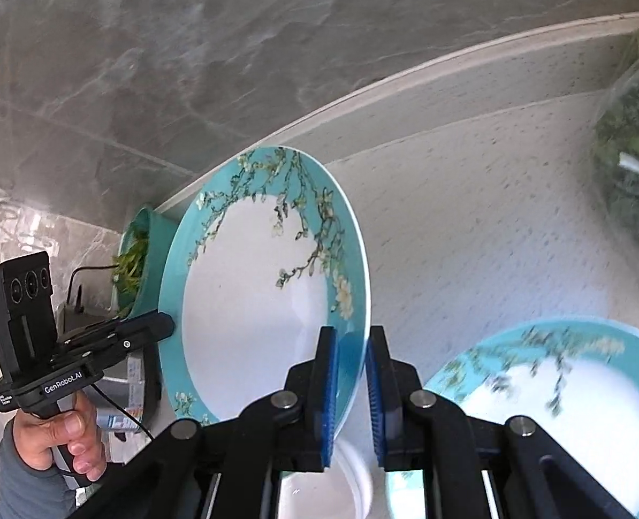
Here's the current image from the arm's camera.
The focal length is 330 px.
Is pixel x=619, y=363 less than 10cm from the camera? No
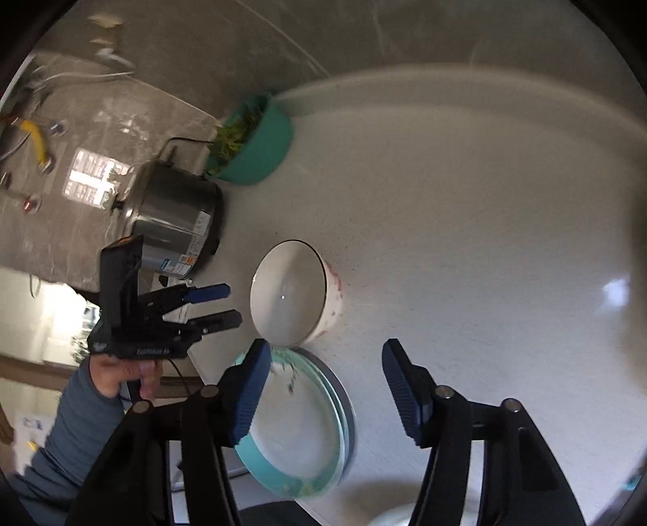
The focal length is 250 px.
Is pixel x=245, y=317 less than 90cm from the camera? Yes
